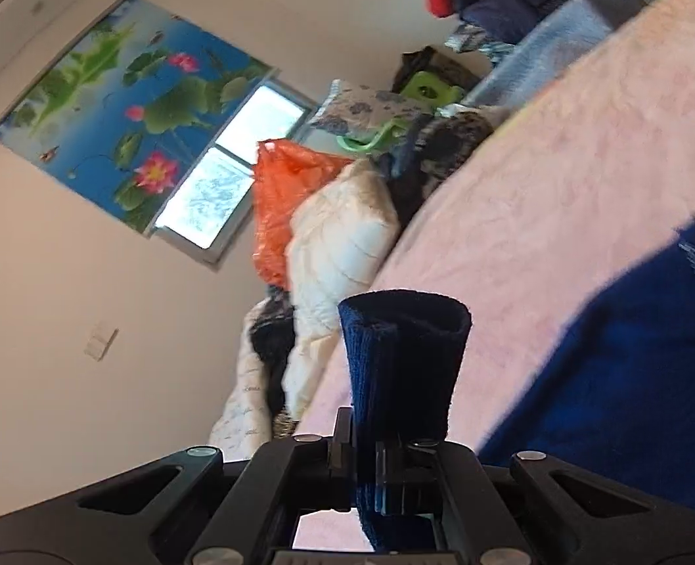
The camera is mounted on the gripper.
Is the sleeve cuff near (403, 362) further back in the scene than the point at (190, 391)? Answer yes or no.
no
Measured from the camera, is the point at (688, 313) farther than the point at (23, 62)? Answer yes or no.
no
What's the camera depth reading for the point at (693, 120) (meters)? Roughly is fine.
0.3
Is the point at (79, 451) or the point at (127, 174) the nearer one?
point at (79, 451)
Find the distance between the point at (688, 313) and the point at (127, 174). Give it in meters. Roughly is fine.
2.4
The point at (213, 251) is how far from the camera (meters)? Roughly is fine.
2.2
Estimate how far the sleeve cuff near (403, 362) lies from the point at (213, 251) in the physical scene. Give it in meters. Roughly is fine.
2.2
